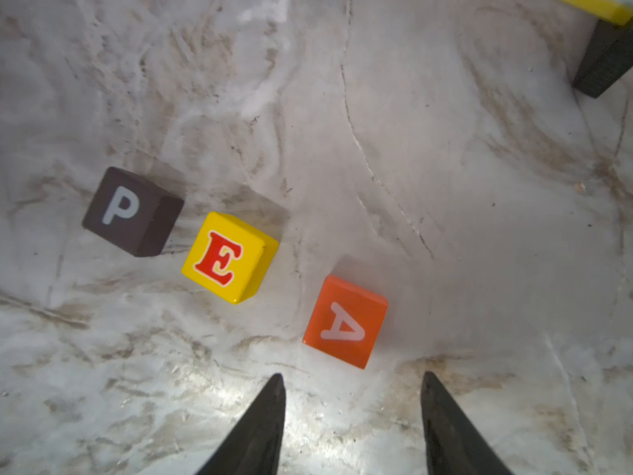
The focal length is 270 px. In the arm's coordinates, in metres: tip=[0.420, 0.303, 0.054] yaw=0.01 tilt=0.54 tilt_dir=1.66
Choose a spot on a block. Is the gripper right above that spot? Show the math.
Block: pixel (345, 320)
Spot straight below the gripper: (357, 365)
Gap right in the image ≈ -0.006 m
Gap up in the image ≈ 0.018 m
Image right, in the arm's axes = (cos(yaw), sin(yaw)) = (cos(0.01), sin(0.01)) = (1.000, 0.010)
Image up, in the arm's axes = (-sin(yaw), cos(yaw)) = (-0.010, 1.000)
Move = gap right × image right + gap up × image up = -0.006 × (1.000, 0.010) + 0.018 × (-0.010, 1.000) = (-0.006, 0.018) m
Target = tip + move = (0.420, 0.303) + (-0.006, 0.018) = (0.414, 0.321) m
Length of the move = √((-0.006)² + 0.018²) = 0.019 m
Lined up (within 0.02 m)? 0.019 < 0.02, so yes
